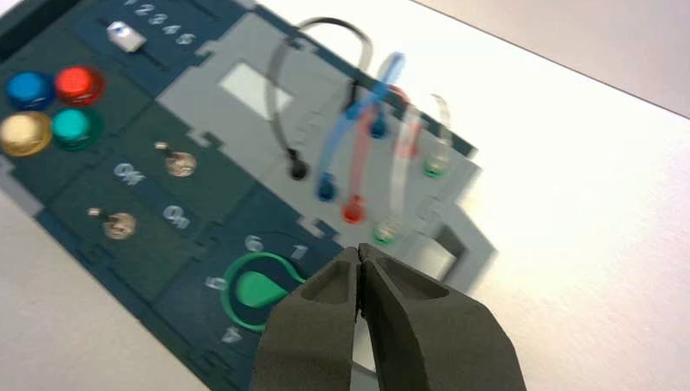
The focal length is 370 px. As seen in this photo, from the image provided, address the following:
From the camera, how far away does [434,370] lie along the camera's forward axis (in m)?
0.070

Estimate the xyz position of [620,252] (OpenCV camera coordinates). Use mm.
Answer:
(238, 49, 318)

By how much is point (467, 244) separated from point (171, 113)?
0.707 ft

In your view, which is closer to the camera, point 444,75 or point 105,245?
point 105,245

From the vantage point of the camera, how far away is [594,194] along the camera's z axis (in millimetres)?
332

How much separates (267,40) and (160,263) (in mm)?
172

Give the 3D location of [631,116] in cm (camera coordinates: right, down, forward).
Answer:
(27.7, -7.6, 35.5)

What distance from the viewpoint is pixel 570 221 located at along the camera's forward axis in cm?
32.5

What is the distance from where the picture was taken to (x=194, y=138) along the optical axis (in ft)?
0.802

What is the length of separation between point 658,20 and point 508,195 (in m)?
0.270

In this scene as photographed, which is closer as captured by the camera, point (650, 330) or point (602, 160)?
point (650, 330)

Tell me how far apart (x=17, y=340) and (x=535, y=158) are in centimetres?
46.6

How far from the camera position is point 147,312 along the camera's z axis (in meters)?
0.213

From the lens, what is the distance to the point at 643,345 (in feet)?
0.976

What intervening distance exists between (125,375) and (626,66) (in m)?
0.541

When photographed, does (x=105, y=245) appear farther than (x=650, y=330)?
No

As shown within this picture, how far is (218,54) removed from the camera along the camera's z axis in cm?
26.3

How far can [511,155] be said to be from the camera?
341mm

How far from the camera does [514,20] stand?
1.244 ft

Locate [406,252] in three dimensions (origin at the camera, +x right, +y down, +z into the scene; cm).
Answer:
(3.8, 3.5, 22.6)

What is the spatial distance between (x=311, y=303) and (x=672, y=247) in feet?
1.228

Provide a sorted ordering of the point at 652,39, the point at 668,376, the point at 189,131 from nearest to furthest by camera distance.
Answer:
1. the point at 189,131
2. the point at 668,376
3. the point at 652,39

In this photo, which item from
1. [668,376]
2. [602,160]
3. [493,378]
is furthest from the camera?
[602,160]
